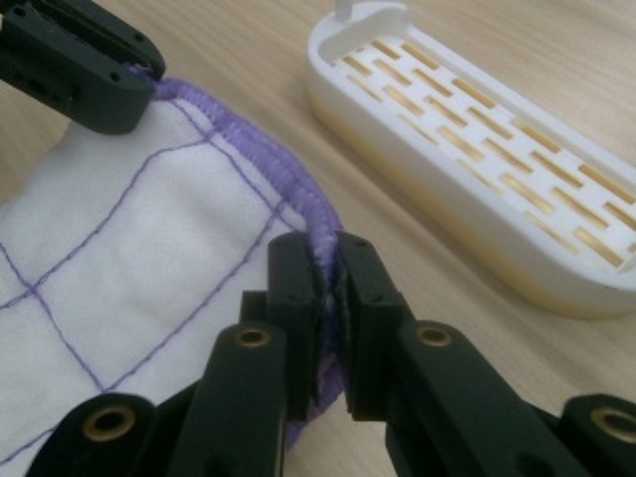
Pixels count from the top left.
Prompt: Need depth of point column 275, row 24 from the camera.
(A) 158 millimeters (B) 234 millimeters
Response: B

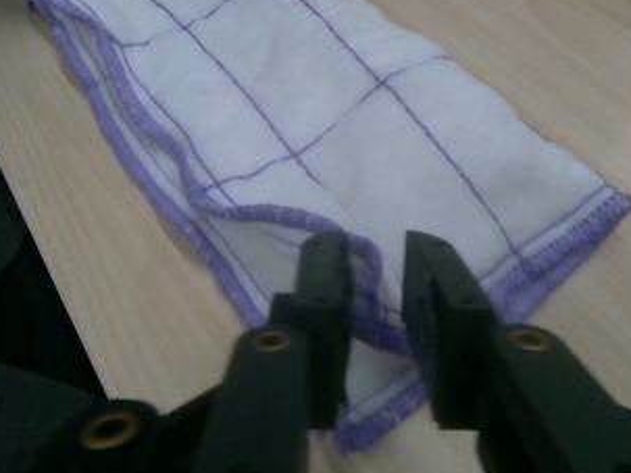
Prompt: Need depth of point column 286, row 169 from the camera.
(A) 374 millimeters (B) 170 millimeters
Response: B

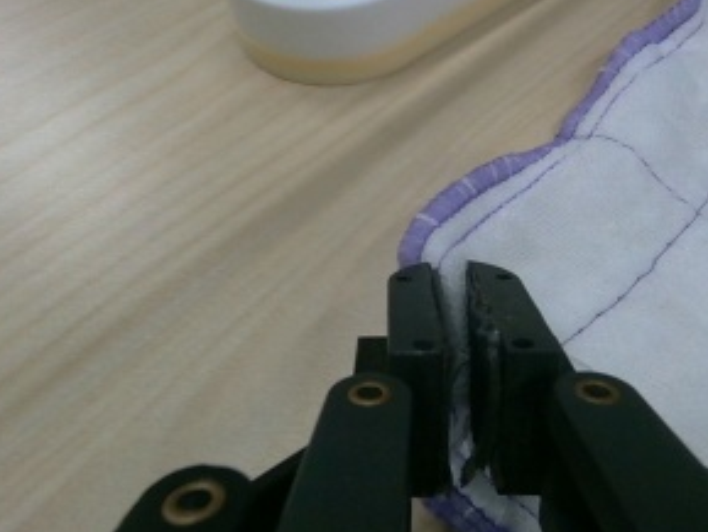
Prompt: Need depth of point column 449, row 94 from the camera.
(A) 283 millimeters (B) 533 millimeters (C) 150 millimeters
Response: C

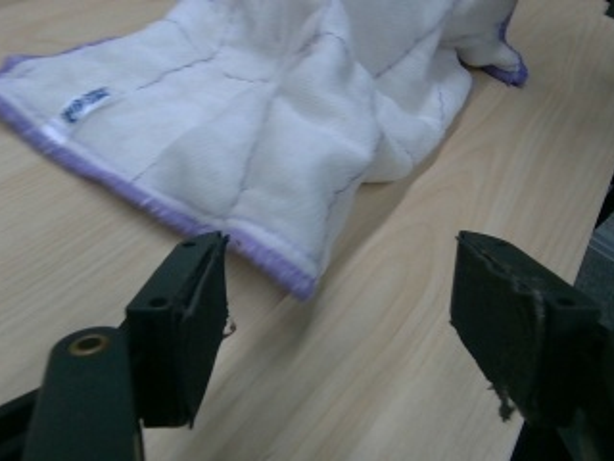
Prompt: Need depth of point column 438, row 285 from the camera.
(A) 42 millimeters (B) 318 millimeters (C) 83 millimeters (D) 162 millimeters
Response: D

